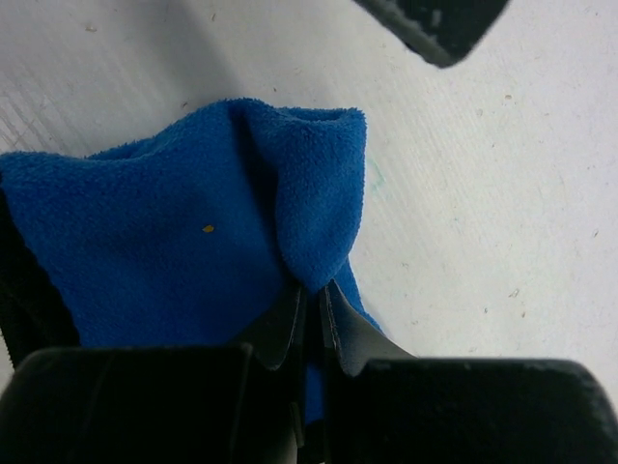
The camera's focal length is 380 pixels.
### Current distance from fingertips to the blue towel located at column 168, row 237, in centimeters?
About 5.7 cm

